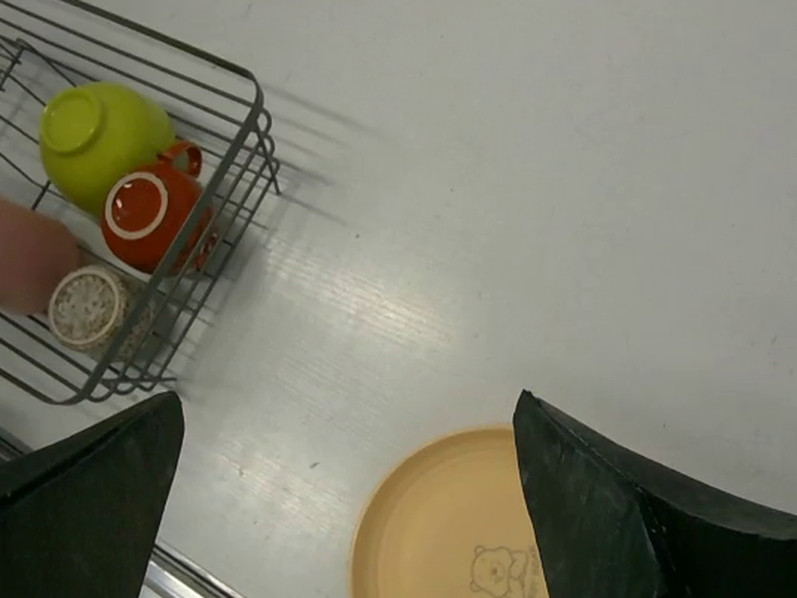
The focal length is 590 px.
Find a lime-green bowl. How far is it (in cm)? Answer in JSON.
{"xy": [103, 131], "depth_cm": 43.3}
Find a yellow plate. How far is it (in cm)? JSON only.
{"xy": [448, 586], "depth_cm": 39.8}
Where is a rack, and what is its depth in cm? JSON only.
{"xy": [25, 42], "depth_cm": 56.2}
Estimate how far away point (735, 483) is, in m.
0.376
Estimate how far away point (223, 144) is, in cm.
50.1
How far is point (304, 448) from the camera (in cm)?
43.8
